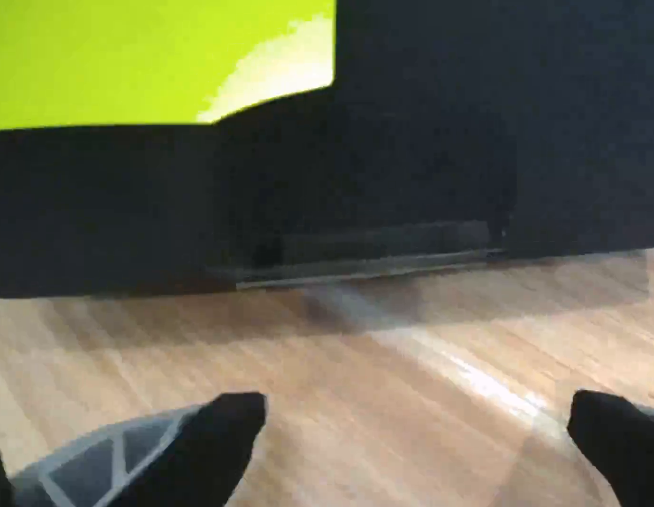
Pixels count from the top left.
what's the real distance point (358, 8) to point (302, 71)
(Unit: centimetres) About 1.7 cm apart.
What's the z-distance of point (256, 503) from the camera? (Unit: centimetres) Estimated at 11.6 cm.
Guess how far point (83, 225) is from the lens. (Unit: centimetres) Estimated at 11.7 cm.
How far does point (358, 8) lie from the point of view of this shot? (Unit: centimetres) Approximately 8.6 cm.
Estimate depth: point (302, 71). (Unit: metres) 0.085 m.
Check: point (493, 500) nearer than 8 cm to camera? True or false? false
